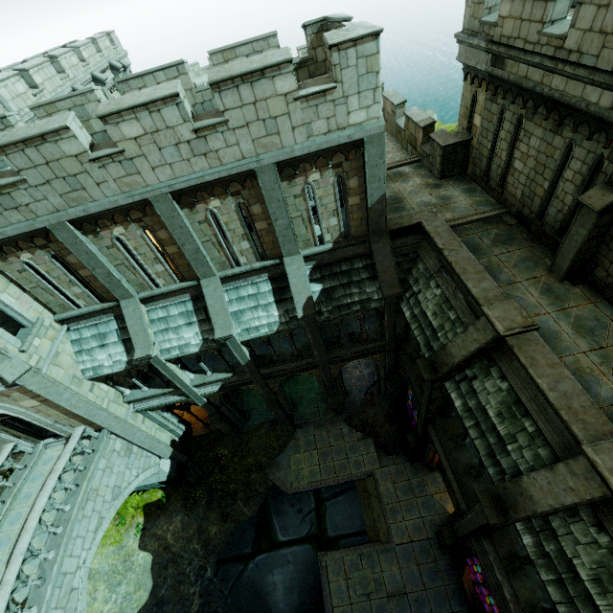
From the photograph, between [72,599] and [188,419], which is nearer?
[72,599]

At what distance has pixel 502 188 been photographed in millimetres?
11430

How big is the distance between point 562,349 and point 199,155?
1070 cm

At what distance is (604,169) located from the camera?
7.52 metres

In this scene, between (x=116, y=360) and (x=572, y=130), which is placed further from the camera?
(x=116, y=360)

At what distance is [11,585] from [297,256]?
12984 millimetres

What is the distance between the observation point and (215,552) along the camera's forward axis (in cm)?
1538

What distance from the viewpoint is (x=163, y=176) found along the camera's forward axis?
8547 mm

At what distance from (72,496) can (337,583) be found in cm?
1150

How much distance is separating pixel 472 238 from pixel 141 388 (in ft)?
51.3

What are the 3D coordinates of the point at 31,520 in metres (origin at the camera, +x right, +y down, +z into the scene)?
(-8.88, 6.90, 9.88)

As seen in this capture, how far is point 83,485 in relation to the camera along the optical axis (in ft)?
38.2

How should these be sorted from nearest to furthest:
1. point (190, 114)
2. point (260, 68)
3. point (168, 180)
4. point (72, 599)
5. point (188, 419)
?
1. point (260, 68)
2. point (190, 114)
3. point (168, 180)
4. point (72, 599)
5. point (188, 419)

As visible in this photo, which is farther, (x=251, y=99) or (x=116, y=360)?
(x=116, y=360)

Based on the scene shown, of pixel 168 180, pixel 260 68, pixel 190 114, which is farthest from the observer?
pixel 168 180

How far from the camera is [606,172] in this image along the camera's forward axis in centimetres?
749

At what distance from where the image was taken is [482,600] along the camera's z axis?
11945 millimetres

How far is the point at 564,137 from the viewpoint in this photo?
27.5 feet

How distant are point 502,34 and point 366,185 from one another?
6.07m

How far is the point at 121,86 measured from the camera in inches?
381

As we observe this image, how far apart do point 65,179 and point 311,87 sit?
6.95m

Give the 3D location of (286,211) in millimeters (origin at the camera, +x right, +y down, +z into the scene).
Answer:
(-629, -3054, 9820)

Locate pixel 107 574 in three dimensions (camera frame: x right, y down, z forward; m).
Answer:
(-9.94, 13.39, 15.34)
